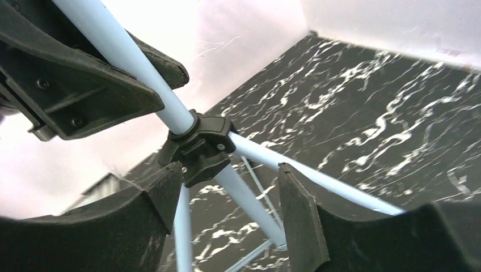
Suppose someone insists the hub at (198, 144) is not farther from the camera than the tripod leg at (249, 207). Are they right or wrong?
right
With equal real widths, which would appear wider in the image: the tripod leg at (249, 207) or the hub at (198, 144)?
the hub
